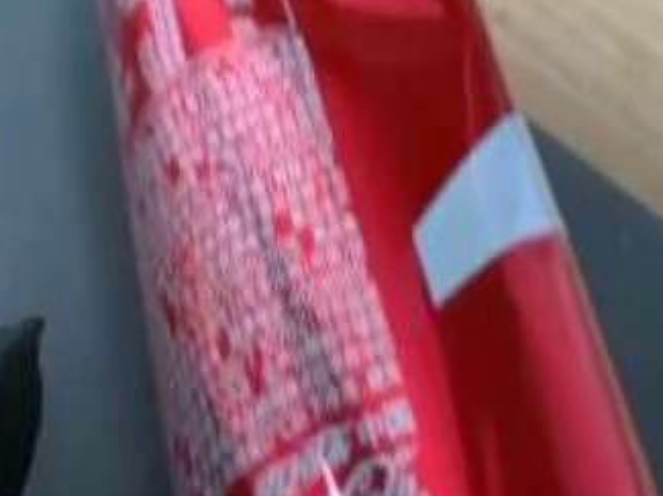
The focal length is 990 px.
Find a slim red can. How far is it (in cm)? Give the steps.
Location: (366, 392)
Edges: (172, 479), (598, 325)
Apparent span = √((598 − 172)² + (479 − 325)²) = 453 px
Physical span ≈ 5.2 cm
Distance = focal length × physical span / apparent span = 990 × 5.2 / 453 = 11.4 cm
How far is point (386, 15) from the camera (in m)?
0.13
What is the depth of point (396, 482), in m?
0.10
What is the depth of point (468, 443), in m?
0.10
